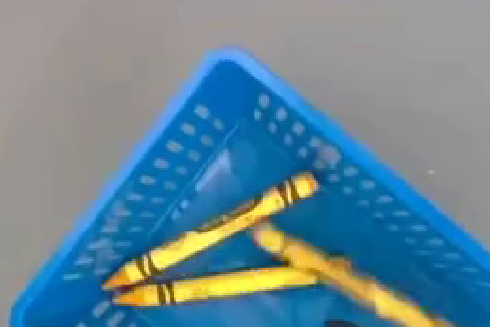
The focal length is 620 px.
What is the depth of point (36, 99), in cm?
24.3
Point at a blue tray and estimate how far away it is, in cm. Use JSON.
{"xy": [237, 135], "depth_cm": 23.4}
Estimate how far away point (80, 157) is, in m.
0.24
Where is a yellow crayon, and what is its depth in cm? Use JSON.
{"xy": [299, 188], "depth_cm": 22.4}
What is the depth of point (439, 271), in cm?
22.2
